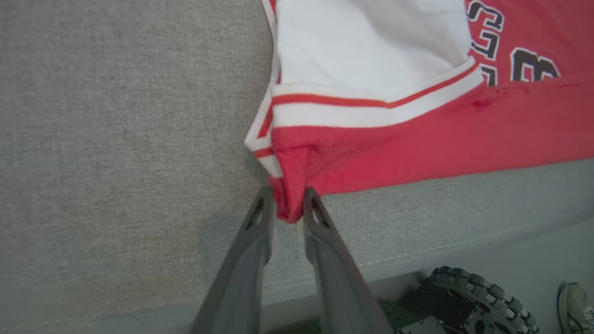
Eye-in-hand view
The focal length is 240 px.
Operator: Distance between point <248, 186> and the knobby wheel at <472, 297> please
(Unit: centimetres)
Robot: 48.9 cm
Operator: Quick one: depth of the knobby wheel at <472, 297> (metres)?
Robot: 0.413 m
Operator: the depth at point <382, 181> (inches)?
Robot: 5.9 in
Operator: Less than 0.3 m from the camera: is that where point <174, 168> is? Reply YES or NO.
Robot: YES
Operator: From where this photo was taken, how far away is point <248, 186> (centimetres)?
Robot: 13.0 cm
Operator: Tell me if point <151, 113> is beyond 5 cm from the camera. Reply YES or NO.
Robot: YES
